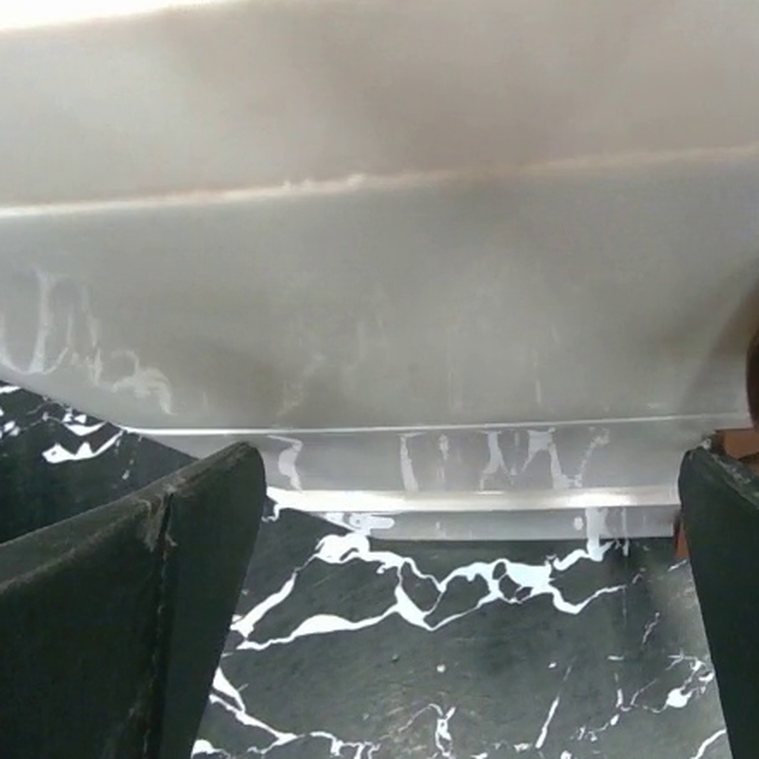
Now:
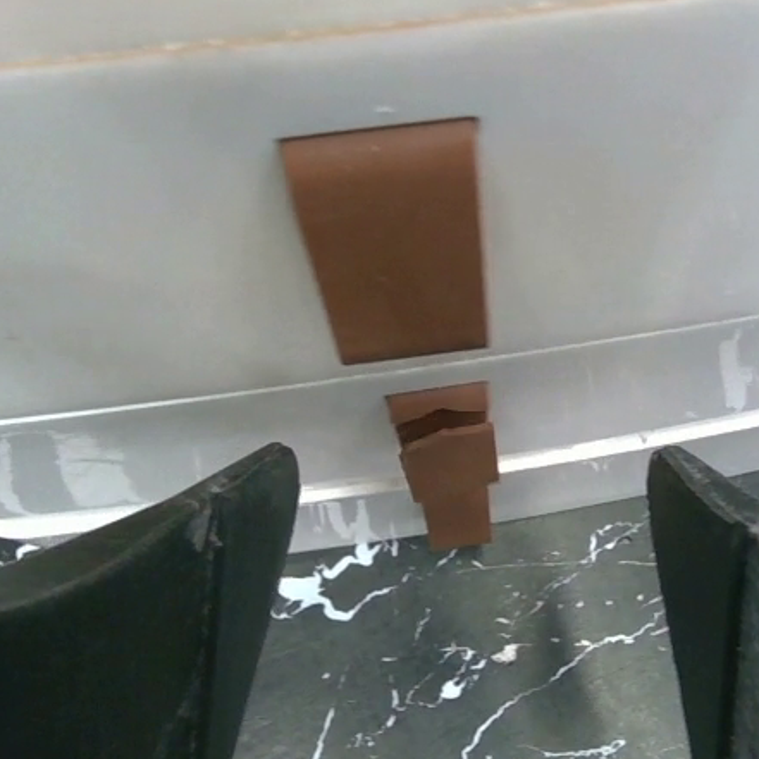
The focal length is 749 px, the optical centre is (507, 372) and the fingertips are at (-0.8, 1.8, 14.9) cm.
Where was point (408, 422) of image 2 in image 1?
[745, 456]
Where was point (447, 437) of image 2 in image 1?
out of view
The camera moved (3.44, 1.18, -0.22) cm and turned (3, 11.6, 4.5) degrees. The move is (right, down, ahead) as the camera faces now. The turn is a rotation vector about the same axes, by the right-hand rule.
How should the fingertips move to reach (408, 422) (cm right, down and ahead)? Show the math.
Match in image 1: (745, 456)
Lens distortion: small
Corrected for the turn = (745, 456) rotated by (-3, -11.6, -4.5) degrees = (594, 479)
Disparity in x = 594 - 408 = 186 px
Pixels from centre = 594 - 507 = 87 px
Depth = (focal length * move right - pixels from centre * move ahead) / disparity = (749 * 3.44 - 87 * (-0.22)) / 186 = (2576.56 - (-19.14)) / 186 = 2595.7 / 186 = 14.0 cm
Right of the camera = (x - centre x) * depth / focal length = (408 - 507) * 14.0 / 749 = -1.9 cm
Down from the camera = (y - centre y) * depth / focal length = (422 - 372) * 14.0 / 749 = 0.9 cm
Offset = (right, down, depth) - fingertips = (-1.9, 0.9, 14.0) - (-0.8, 1.8, 14.9) = (-1.1, -0.9, -0.9) cm
Between the fingers? maybe
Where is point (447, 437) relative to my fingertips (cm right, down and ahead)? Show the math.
Match in image 1: out of view, so can't triangulate
Depth ≈ 14.8 cm
Right of the camera = (x - centre x) * depth / focal length = (447 - 507) * 14.8 / 749 = -1.2 cm
Down from the camera = (y - centre y) * depth / focal length = (437 - 372) * 14.8 / 749 = 1.3 cm
Offset = (right, down, depth) - fingertips = (-1.2, 1.3, 14.8) - (-0.8, 1.8, 14.9) = (-0.4, -0.5, -0.1) cm
Between the fingers? yes
